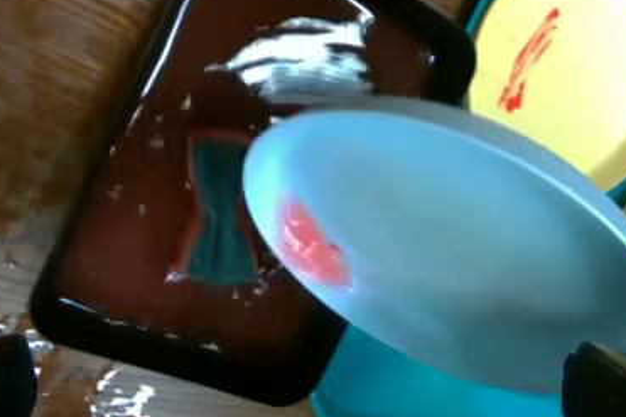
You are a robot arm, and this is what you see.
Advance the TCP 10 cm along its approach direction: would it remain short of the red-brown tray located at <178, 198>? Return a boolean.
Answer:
true
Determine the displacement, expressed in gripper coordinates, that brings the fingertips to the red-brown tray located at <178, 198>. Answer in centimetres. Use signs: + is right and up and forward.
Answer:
[-7.8, -9.4, 23.0]
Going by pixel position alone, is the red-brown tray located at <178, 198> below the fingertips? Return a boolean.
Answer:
false
